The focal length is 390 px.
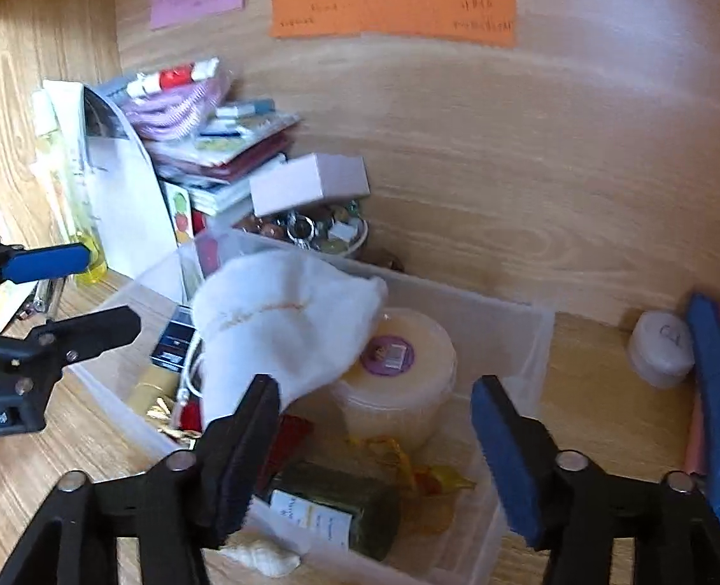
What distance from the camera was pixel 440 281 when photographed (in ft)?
1.159

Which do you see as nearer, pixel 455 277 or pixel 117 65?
pixel 455 277

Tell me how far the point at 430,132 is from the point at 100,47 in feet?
1.390

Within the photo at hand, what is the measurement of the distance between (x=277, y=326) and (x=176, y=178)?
192 millimetres

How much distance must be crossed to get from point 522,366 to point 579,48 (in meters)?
0.218

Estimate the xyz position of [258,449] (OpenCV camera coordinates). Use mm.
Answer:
(-25, 39, 90)

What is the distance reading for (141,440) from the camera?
20.5 cm

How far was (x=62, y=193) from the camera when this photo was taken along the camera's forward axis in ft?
1.014

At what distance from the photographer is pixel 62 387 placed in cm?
24.9

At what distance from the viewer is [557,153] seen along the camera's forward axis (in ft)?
0.814

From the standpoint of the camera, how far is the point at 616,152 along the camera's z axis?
0.224 meters

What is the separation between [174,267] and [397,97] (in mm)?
213

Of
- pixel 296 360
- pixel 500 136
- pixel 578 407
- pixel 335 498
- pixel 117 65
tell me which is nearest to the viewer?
pixel 335 498

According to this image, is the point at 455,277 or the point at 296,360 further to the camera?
the point at 455,277

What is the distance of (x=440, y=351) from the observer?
0.193 metres

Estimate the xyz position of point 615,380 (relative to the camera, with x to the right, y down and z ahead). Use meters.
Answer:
(0.194, 0.068, 0.249)

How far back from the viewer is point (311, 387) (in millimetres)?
166

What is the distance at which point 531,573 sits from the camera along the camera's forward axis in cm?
15.2

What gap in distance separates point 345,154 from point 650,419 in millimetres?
328

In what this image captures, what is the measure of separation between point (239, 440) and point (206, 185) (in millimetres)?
264

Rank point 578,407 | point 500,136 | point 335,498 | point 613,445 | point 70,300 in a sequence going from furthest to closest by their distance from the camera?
point 70,300 → point 500,136 → point 578,407 → point 613,445 → point 335,498

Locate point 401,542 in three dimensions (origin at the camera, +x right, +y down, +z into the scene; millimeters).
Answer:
(20, 128, 172)

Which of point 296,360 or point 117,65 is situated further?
point 117,65
